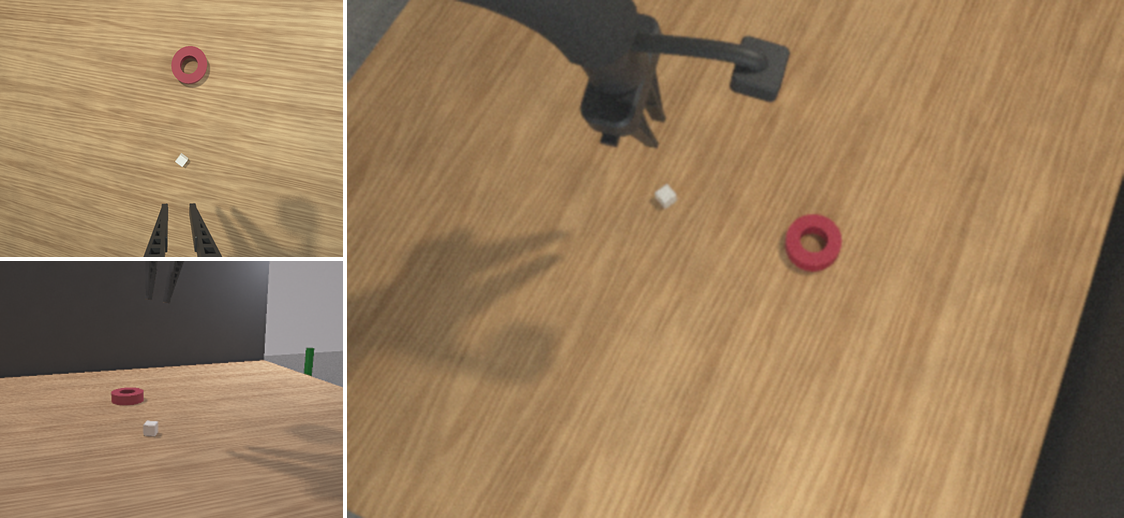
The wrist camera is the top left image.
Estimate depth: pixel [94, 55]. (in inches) roughly 14.5 inches
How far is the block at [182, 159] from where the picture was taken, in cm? roughly 34.6 centimetres
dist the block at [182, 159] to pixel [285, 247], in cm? roughly 26.9 centimetres
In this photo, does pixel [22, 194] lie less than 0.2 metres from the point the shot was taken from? nope
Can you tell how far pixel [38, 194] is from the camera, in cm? roughly 44.6 centimetres
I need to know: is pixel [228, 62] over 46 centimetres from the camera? nope
